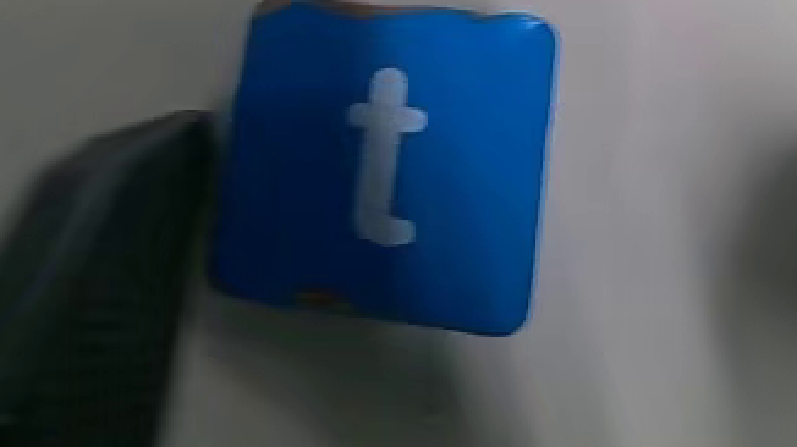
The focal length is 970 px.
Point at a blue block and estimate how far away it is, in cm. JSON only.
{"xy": [387, 142], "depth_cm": 9.1}
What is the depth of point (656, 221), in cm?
10.3
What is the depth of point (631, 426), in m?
0.100
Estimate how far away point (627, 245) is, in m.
0.103
